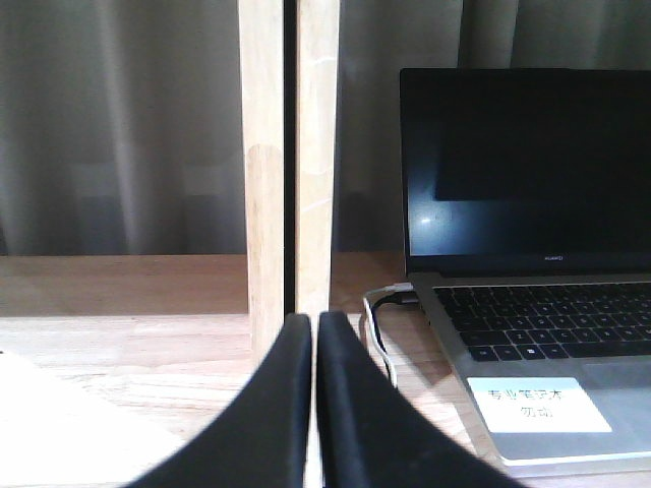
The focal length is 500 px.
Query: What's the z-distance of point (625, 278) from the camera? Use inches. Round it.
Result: 20 in
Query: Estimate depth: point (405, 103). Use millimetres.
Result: 483 mm
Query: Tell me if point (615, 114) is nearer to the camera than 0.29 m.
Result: No
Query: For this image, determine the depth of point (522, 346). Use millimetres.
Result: 396 mm
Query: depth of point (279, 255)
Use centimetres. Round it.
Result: 25 cm
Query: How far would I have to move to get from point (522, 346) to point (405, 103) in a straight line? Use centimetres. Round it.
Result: 24 cm
